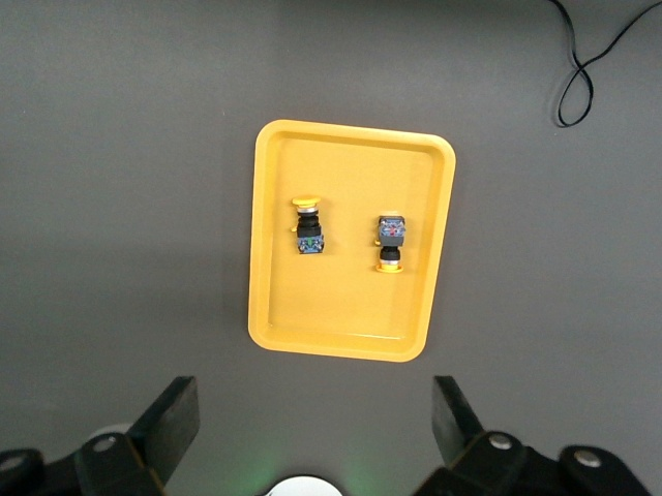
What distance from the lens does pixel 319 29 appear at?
517mm

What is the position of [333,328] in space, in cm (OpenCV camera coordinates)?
(-0.1, 12.2, 62.3)

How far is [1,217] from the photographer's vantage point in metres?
0.594

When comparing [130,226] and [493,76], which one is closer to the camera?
[493,76]

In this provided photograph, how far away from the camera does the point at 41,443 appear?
691mm

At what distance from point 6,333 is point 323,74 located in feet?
2.105

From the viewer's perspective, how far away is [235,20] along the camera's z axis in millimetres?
517

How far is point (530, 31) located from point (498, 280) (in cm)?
33.9

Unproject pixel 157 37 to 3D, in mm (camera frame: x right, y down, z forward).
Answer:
(-233, -281, 525)

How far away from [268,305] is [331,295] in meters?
0.098

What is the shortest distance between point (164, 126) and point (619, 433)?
0.860 m

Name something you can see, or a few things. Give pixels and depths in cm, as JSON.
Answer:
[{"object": "yellow tray", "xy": [352, 140], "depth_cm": 53.5}]

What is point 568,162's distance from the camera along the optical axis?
21.67 inches

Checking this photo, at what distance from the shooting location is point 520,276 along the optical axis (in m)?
0.593

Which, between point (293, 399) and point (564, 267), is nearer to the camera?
point (564, 267)

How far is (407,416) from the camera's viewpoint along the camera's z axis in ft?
2.166

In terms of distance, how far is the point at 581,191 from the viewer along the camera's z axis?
56.0 centimetres

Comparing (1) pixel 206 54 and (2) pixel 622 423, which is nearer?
(1) pixel 206 54
